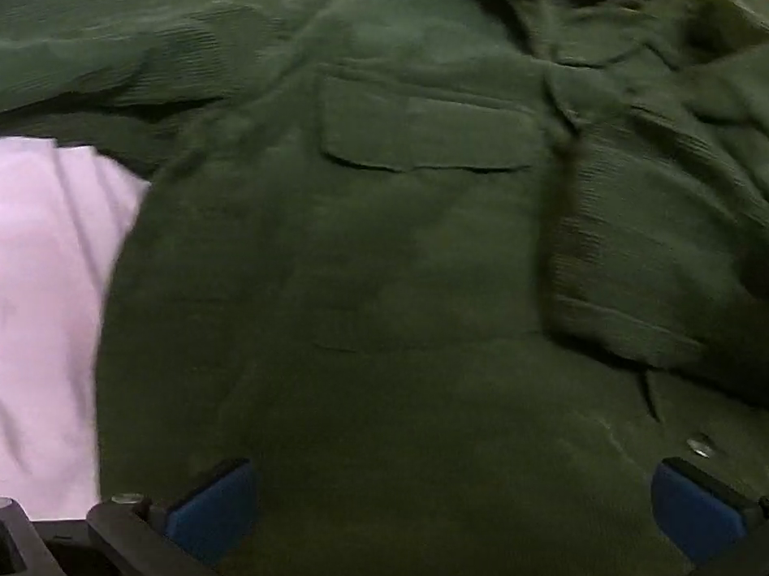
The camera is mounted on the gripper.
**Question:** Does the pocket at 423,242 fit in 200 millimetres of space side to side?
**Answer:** Yes

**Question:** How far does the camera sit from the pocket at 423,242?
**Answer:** Approx. 304 millimetres

